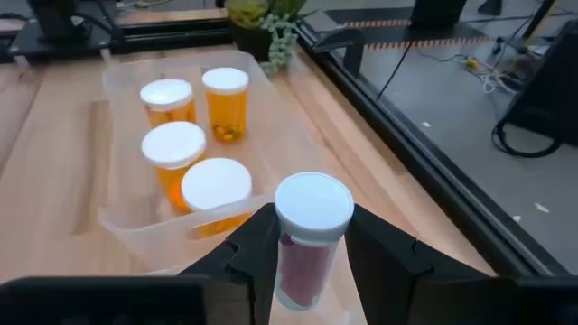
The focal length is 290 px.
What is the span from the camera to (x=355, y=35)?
47.1cm

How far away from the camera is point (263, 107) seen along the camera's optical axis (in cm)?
37.3

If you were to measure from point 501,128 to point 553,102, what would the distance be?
0.26 metres

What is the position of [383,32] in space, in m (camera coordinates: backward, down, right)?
(-2.735, -1.231, 0.908)

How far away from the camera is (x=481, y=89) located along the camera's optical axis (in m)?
2.12

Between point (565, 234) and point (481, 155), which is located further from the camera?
point (481, 155)

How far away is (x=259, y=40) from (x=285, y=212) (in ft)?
1.27

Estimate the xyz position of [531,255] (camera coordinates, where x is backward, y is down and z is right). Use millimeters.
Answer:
(-233, 74, 197)

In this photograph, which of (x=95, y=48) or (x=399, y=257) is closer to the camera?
(x=399, y=257)

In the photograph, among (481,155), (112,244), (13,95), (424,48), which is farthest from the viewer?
(424,48)

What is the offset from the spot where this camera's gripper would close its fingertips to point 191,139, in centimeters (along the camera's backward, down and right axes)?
(-10.9, -3.7, -8.2)

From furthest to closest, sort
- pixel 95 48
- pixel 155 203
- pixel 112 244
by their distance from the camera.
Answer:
pixel 95 48 → pixel 155 203 → pixel 112 244

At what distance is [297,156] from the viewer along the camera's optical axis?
31.8 cm

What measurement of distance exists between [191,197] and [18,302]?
0.493 feet

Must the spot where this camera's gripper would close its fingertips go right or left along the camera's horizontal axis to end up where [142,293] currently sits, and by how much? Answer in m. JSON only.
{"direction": "left", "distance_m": 0.028}

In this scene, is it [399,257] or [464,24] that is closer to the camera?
[399,257]

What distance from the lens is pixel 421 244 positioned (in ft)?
0.24

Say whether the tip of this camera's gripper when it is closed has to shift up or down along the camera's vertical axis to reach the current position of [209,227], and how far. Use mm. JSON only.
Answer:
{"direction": "down", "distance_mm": 20}

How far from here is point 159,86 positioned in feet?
0.88

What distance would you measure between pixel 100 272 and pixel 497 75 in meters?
2.82

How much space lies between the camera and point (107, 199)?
26.3 centimetres

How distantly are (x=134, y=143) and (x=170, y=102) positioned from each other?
9.7cm

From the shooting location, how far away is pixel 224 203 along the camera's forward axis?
0.18 metres

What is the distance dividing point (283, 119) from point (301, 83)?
91 mm

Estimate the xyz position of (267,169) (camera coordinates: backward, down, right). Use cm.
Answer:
(-30.1, 0.5, -1.9)

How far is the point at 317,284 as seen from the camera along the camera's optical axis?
0.376ft

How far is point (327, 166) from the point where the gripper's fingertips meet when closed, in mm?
204
